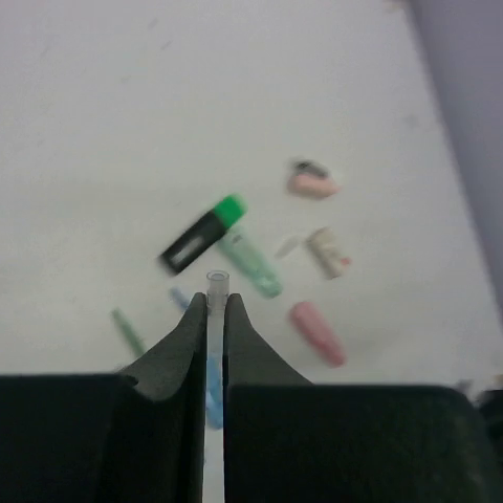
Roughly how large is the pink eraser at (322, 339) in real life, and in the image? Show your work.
Real span: about 8.9 cm
Edges: (296, 304), (341, 364)
Span in the image = sqrt((341 - 296)^2 + (364 - 304)^2) = 75 px
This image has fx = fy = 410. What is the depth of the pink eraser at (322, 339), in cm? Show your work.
Depth = focal length * real span / span in the image = 410 * 8.9 / 75 = 48.7 cm
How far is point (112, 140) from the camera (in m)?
0.396
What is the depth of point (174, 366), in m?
0.085
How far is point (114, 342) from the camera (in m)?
0.346
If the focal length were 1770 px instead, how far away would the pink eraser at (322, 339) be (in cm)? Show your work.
Depth = focal length * real span / span in the image = 1770 * 8.9 / 75 = 210.0 cm
